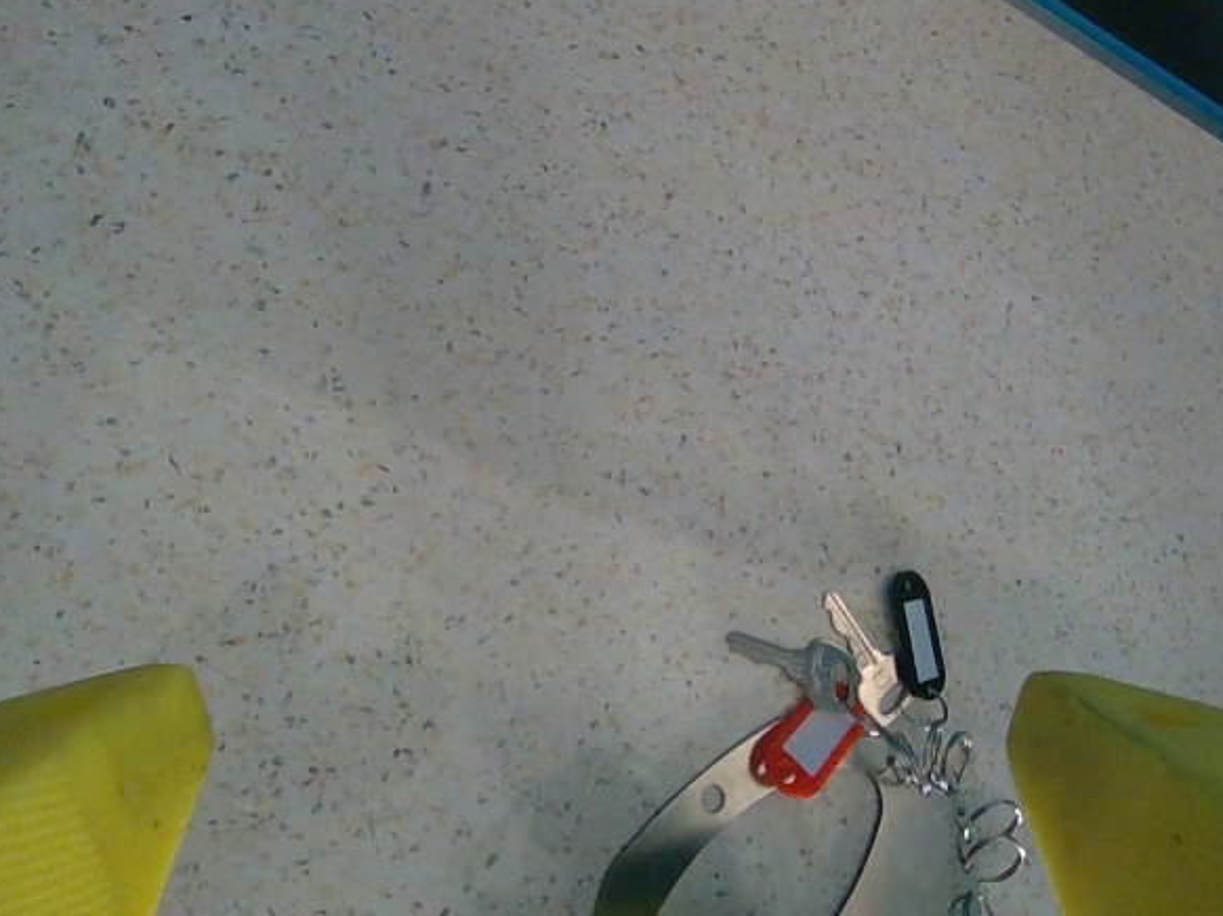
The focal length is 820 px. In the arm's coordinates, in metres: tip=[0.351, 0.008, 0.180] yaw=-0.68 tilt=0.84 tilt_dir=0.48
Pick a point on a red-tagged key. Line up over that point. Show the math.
Red-tagged key: pixel (793, 759)
Where the gripper would land: (379, 666)
Error right in the picture ≈ 0.144 m
Error up in the picture ≈ -0.032 m
Picture right, in the arm's axes = (cos(yaw), sin(yaw)) = (cos(-0.68), sin(-0.68)) = (0.778, -0.629)
Picture up, in the arm's axes = (-sin(yaw), cos(yaw)) = (0.629, 0.778)
Move = error right * picture right + error up * picture up = 0.144 * (0.778, -0.629) + (-0.032) * (0.629, 0.778) = (0.092, -0.115) m
Goal = tip + move = (0.351, 0.008) + (0.092, -0.115) = (0.443, -0.107) m
Distance to move = sqrt(0.092^2 + (-0.115)^2) = 0.147 m
Lined up already (within 0.02 m)? 0.147 >= 0.02, so no
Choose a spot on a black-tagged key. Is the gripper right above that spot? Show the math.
Black-tagged key: pixel (919, 658)
Where the gripper would land: (379, 666)
Error right in the picture ≈ 0.198 m
Error up in the picture ≈ 0.002 m
Picture right, in the arm's axes = (cos(yaw), sin(yaw)) = (cos(-0.68), sin(-0.68)) = (0.778, -0.629)
Picture up, in the arm's axes = (-sin(yaw), cos(yaw)) = (0.629, 0.778)
Move = error right * picture right + error up * picture up = 0.198 * (0.778, -0.629) + 0.002 * (0.629, 0.778) = (0.155, -0.123) m
Goal = tip + move = (0.351, 0.008) + (0.155, -0.123) = (0.506, -0.115) m
Distance to move = sqrt(0.155^2 + (-0.123)^2) = 0.198 m
Lined up (within 0.02 m)? 0.198 >= 0.02, so no
